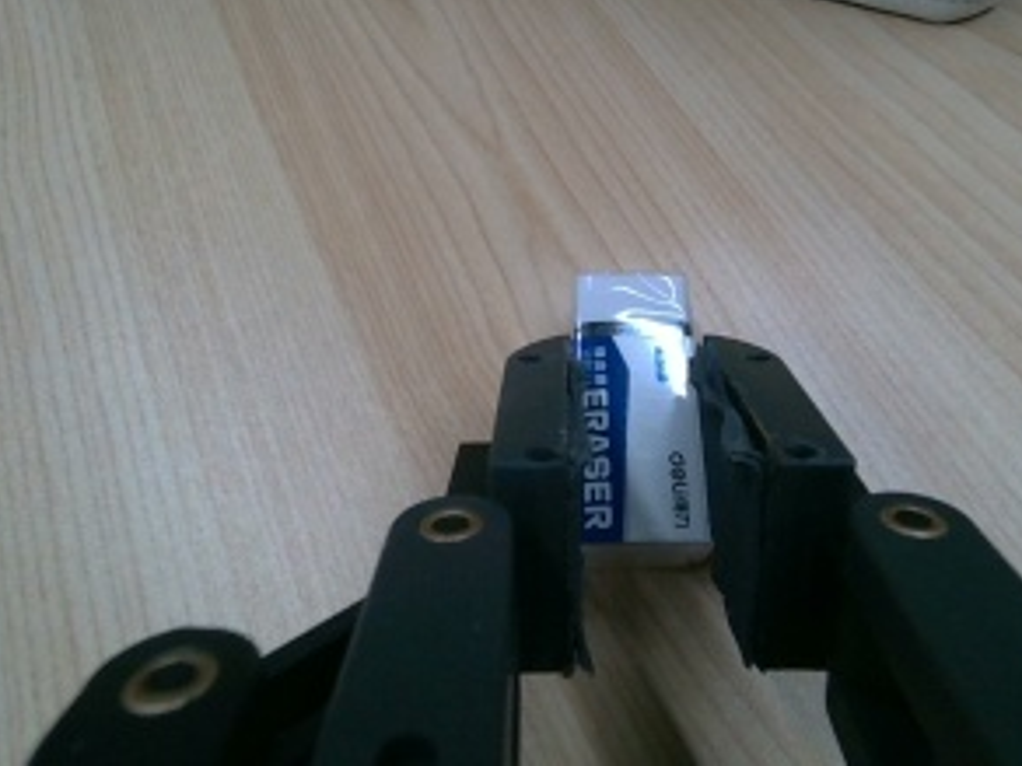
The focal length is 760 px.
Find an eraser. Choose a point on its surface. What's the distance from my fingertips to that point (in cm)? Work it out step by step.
Where the fingertips would meet: at (636, 390), depth ≈ 11.2 cm
Eraser: at (642, 435), depth ≈ 8.8 cm
Ahead = object depth - fingertip depth = 8.8 - 11.2 = -2.4 cm
Right of the fingertips ≈ -0.1 cm
Down from the fingertips ≈ 0.4 cm
Total distance = √(ahead² + right² + down²) = √((-2.4)² + (-0.1)² + 0.4²) = 2.4 cm
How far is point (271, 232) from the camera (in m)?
0.135
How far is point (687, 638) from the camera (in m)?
0.101
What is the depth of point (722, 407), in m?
0.083
